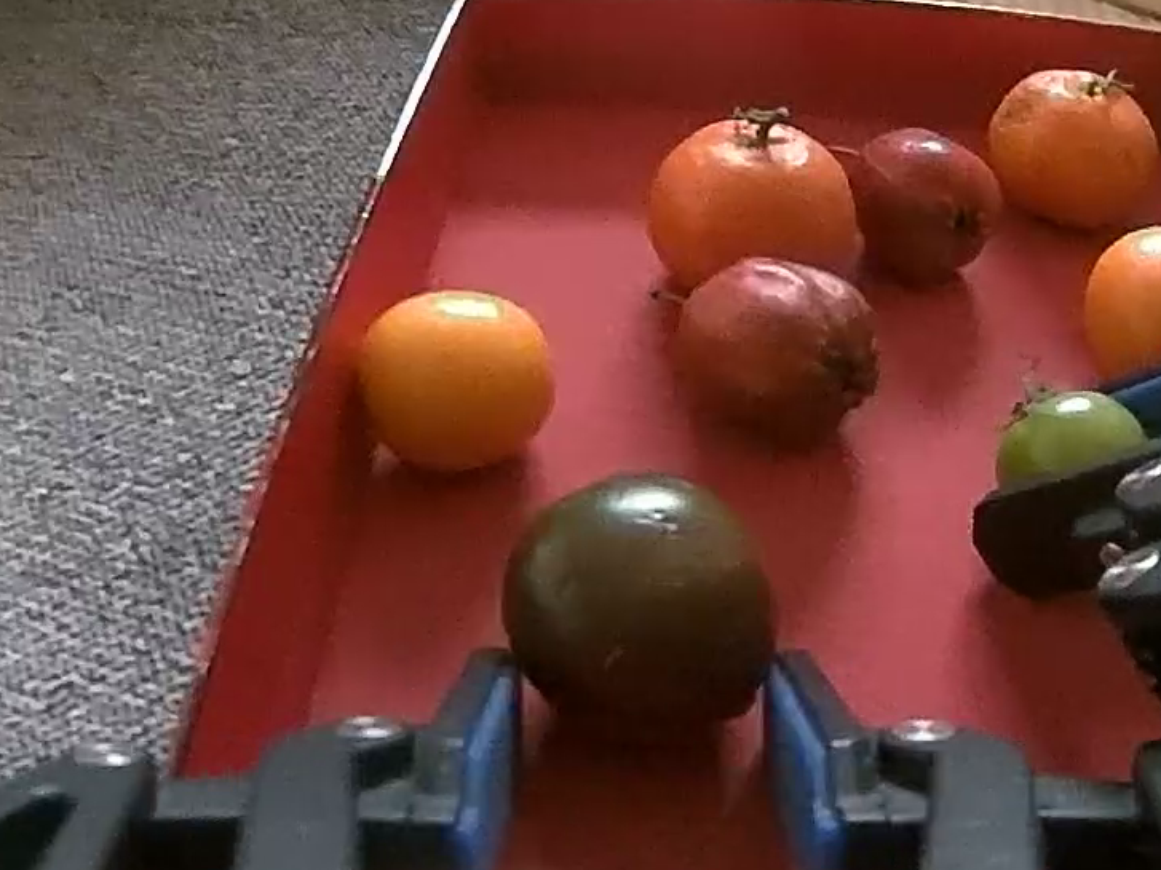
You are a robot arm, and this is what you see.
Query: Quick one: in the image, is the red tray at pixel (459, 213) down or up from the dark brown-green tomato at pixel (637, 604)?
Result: Up
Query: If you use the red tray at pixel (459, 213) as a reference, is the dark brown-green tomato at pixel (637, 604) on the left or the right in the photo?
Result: Right
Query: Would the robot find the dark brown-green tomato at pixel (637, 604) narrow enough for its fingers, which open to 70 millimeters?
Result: Yes
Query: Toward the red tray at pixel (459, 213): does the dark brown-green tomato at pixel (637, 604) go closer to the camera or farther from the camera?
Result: Farther
